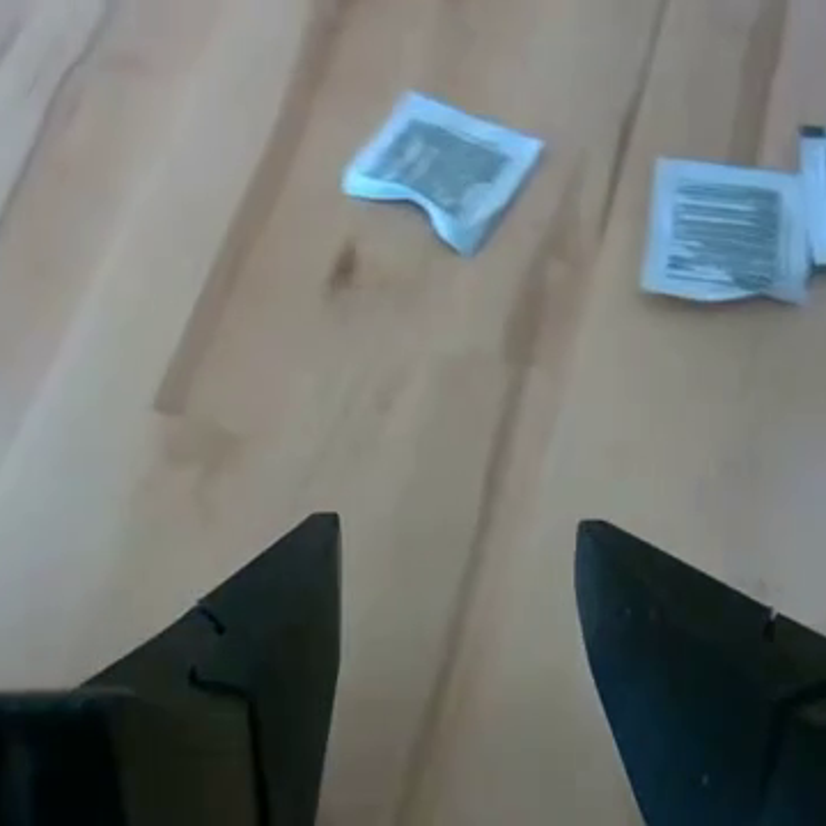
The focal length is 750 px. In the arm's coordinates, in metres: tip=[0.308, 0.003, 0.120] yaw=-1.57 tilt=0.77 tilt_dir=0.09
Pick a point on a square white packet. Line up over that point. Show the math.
Square white packet: pixel (446, 161)
Spot straight below the gripper: (472, 646)
Offset right in the picture ≈ -0.003 m
Offset up in the picture ≈ 0.167 m
Picture right, in the arm's axes = (cos(yaw), sin(yaw)) = (cos(-1.57), sin(-1.57)) = (0.001, -1.000)
Picture up, in the arm's axes = (-sin(yaw), cos(yaw)) = (1.000, 0.001)
Move = offset right × picture right + offset up × picture up = -0.003 × (0.001, -1.000) + 0.167 × (1.000, 0.001) = (0.167, 0.003) m
Target = tip + move = (0.308, 0.003) + (0.167, 0.003) = (0.475, 0.006) m
Distance to move = √(0.167² + 0.003²) = 0.167 m
Lined up to begin with (within 0.02 m)? 0.167 ≥ 0.02, so no
